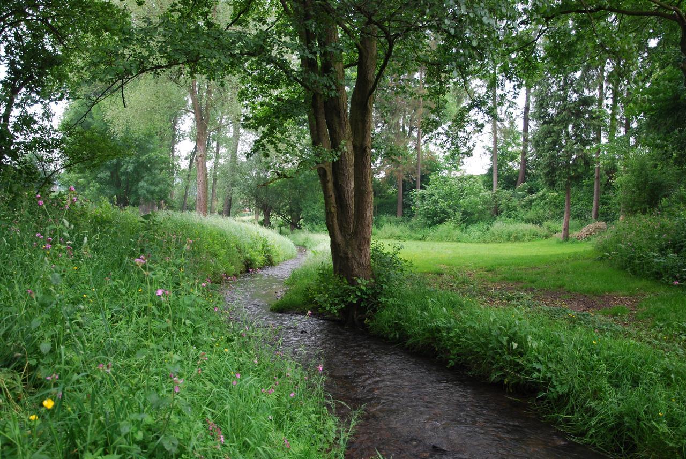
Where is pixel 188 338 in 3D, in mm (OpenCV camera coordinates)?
(-1396, 982, 3506)

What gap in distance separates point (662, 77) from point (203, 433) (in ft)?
38.8

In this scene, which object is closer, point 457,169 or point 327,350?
point 327,350

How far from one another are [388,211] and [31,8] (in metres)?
28.1

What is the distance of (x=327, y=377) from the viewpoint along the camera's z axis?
5.00 meters

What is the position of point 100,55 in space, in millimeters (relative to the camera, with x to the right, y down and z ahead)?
(-3089, -2212, 4945)

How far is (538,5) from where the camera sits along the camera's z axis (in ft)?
16.4

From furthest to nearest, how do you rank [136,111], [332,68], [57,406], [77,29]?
[136,111] > [77,29] > [332,68] > [57,406]

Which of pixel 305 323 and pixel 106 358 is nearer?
pixel 106 358

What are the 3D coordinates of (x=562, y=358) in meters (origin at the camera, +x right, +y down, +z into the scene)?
(2.52, 1.48, 4.46)

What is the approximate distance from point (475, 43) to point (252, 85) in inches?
226

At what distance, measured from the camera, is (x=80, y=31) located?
29.0 ft

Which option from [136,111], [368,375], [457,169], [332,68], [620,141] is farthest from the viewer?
[457,169]

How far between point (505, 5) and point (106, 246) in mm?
5528

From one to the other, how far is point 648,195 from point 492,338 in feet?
44.9

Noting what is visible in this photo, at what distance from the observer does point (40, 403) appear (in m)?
1.96

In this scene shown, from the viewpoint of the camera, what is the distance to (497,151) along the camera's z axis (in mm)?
27750

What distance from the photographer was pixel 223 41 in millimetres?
5512

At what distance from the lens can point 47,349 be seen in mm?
1929

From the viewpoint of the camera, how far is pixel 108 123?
26.3 m

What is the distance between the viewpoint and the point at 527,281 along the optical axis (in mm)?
9664

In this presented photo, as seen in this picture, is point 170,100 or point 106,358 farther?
point 170,100

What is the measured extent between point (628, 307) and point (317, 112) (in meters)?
6.89
